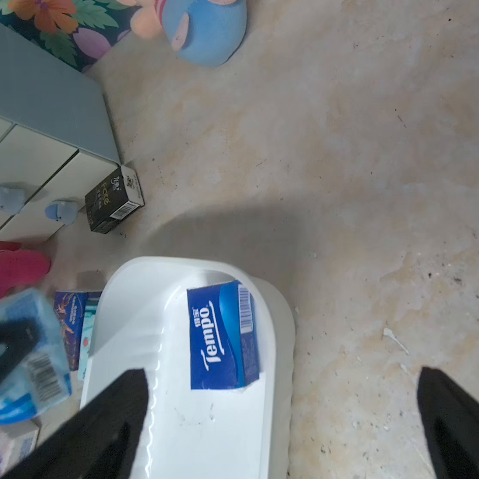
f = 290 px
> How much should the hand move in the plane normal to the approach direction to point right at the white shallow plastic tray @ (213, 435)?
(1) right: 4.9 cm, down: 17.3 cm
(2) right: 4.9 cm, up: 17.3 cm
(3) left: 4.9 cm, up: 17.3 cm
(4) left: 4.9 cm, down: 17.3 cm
4
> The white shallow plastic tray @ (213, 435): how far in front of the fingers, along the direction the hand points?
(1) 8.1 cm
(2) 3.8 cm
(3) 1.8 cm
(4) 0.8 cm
1
